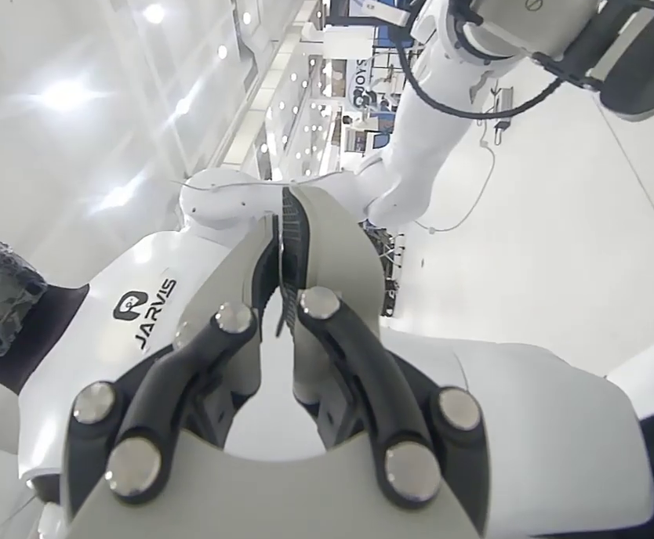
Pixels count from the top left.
How far off is the spot at pixel (30, 281) from the spot at pixel (610, 468) in centimeters? Reply in plain English. -> The direct distance between the spot at pixel (610, 468) and the spot at pixel (30, 281) works out to 63.3cm.
How far off is the spot at pixel (560, 414) from the spot at pixel (535, 414) in centimeters? Reply in plain English. -> The direct distance between the spot at pixel (535, 414) and the spot at pixel (560, 414) works out to 3.2cm.
How far off is the spot at pixel (198, 244) from the spot at pixel (74, 312) in centimeters? Reply in plain English. -> The direct distance between the spot at pixel (74, 312) and the spot at pixel (198, 244) works out to 15.5cm.
Farther one, the spot at pixel (126, 342) or the spot at pixel (610, 468)? Reply in plain English. -> Of the spot at pixel (126, 342) and the spot at pixel (610, 468), the one sitting further away is the spot at pixel (610, 468).
